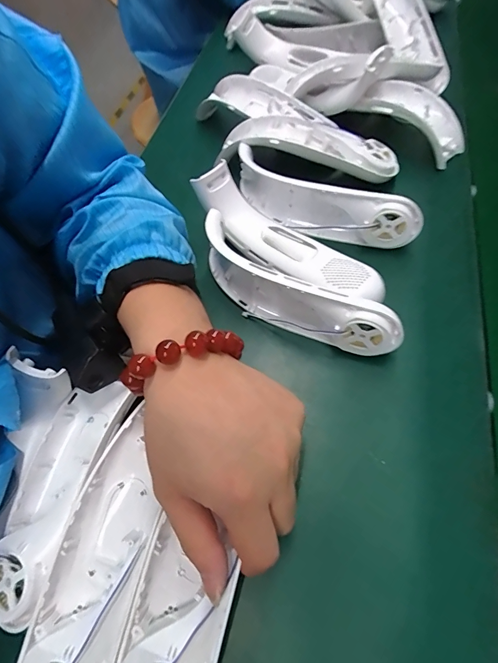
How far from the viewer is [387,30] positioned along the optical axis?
467 millimetres

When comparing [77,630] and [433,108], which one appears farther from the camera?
[433,108]

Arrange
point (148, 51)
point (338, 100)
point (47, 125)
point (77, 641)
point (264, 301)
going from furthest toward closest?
point (148, 51) > point (338, 100) > point (264, 301) > point (47, 125) > point (77, 641)

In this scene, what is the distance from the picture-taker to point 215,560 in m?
0.19

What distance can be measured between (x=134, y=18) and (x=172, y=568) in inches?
37.45

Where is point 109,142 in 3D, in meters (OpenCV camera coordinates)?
(-0.112, -0.152, 0.288)

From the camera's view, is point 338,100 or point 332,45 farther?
point 332,45

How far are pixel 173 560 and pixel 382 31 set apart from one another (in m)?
0.63

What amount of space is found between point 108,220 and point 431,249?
11.66 inches

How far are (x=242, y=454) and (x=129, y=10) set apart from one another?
0.92 m

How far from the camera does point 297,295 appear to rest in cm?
28.0

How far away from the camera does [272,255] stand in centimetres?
34.3

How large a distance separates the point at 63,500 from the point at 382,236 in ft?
1.11

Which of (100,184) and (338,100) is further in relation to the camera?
(338,100)

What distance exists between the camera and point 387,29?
0.47 meters

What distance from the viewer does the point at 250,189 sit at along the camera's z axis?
15.66 inches

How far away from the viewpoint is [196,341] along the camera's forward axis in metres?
0.20

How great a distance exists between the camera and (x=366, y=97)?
0.41m

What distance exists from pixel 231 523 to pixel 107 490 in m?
0.10

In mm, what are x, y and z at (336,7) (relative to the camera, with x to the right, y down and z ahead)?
(128, -477, 526)

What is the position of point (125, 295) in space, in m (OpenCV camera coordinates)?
(-0.081, -0.024, 0.235)

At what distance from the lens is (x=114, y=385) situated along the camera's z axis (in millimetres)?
265

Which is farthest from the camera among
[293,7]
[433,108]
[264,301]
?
[293,7]
